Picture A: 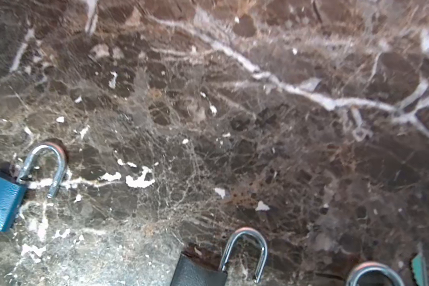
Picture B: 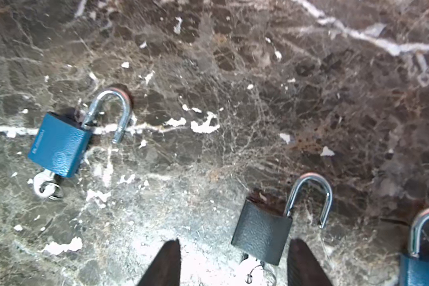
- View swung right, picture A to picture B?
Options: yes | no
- no
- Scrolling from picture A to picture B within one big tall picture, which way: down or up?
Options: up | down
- down
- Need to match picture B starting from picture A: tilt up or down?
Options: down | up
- down
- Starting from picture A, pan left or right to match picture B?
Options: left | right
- left
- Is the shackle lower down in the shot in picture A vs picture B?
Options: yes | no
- yes
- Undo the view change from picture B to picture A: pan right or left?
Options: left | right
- left
